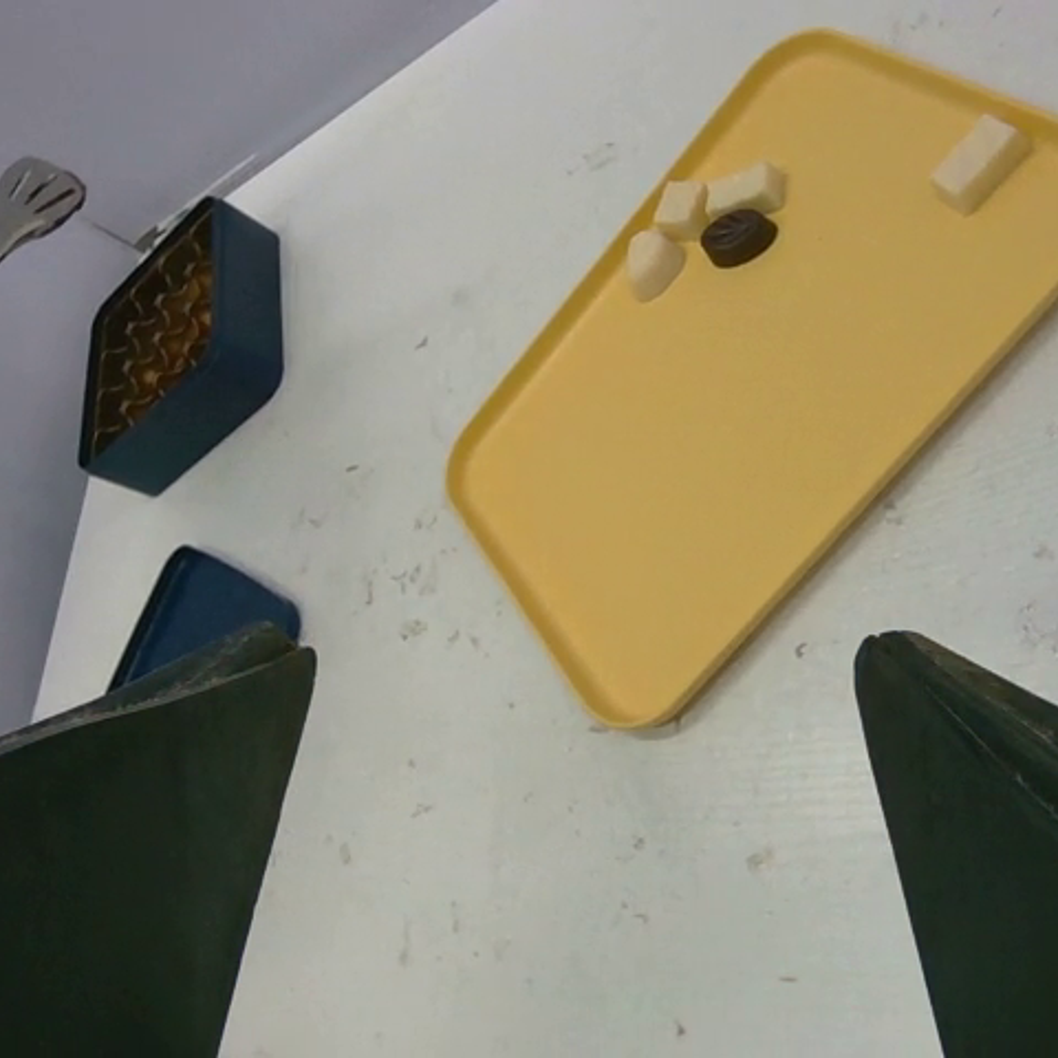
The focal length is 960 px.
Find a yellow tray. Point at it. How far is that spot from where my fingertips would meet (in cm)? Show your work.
Where the fingertips would meet: at (577, 645), depth: about 14.9 cm
Yellow tray: at (704, 419), depth: about 44.4 cm
Forward = object depth - fingertip depth = 44.4 - 14.9 = 29.5 cm
Right of the fingertips: about 5.3 cm
Down from the fingertips: about -6.8 cm
Total distance = sqrt(forward^2 + right^2 + down^2) = sqrt(29.5^2 + 5.3^2 + (-6.8)^2) = 30.7 cm
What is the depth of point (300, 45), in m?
0.800
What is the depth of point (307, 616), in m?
0.594
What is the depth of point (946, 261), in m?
0.390
